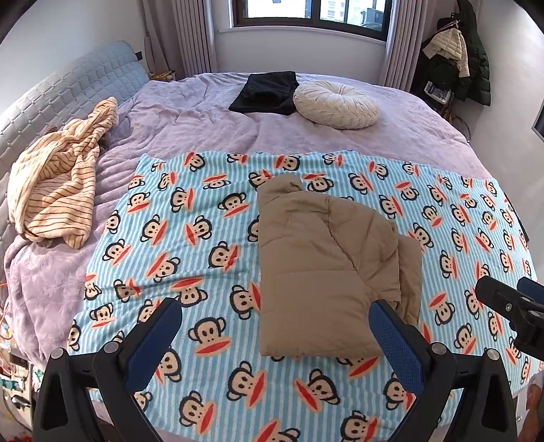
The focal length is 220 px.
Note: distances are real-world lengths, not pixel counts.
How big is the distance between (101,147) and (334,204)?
857 millimetres

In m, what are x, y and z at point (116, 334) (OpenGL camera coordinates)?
(-0.336, -0.236, -0.348)

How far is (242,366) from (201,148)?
0.684 meters

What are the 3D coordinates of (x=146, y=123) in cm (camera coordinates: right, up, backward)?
(-57.1, 45.5, -84.1)

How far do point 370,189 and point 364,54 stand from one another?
1.678m

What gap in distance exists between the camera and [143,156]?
694 millimetres

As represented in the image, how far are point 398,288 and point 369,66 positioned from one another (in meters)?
2.009

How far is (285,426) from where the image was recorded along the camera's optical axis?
251 mm

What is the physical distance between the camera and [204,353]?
349mm

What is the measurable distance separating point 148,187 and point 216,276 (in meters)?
0.362

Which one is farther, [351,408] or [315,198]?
[315,198]

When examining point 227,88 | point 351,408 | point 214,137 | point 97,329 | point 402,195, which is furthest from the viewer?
point 227,88

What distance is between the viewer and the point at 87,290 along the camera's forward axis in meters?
0.397

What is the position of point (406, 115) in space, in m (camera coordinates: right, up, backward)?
(0.712, 0.578, -0.944)

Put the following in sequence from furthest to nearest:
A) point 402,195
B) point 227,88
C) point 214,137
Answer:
point 227,88
point 214,137
point 402,195

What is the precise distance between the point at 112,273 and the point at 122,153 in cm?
51.3

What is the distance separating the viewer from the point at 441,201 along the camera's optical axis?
572mm

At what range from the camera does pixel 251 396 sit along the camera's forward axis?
11.66 inches

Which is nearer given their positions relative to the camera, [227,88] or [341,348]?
[341,348]

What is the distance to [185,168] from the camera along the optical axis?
2.063 ft

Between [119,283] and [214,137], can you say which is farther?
[214,137]

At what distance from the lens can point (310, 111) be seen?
798 millimetres

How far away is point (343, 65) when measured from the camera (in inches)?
60.90
